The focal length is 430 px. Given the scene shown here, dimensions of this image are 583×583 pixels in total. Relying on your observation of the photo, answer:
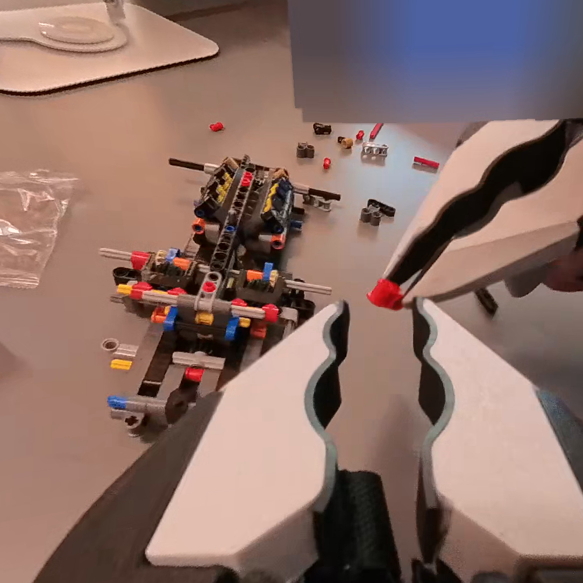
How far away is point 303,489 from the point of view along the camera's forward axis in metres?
0.070

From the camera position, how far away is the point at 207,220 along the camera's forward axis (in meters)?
0.289

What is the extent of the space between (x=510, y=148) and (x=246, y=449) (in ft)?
0.486

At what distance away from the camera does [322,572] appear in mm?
162

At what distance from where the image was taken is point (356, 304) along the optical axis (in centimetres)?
26.9

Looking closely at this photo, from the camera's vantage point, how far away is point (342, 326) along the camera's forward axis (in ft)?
0.412

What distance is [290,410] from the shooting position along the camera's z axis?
0.288 feet

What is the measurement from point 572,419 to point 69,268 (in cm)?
27.4

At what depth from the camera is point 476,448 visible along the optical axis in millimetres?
71

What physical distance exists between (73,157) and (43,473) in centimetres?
24.5

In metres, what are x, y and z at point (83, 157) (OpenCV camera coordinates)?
(-0.143, -0.092, 0.368)

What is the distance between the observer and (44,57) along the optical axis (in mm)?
474

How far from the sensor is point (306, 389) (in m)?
0.094

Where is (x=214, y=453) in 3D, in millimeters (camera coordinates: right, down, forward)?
(-13, 30, 80)

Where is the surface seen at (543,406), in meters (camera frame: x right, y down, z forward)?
(0.051, 0.024, 0.078)
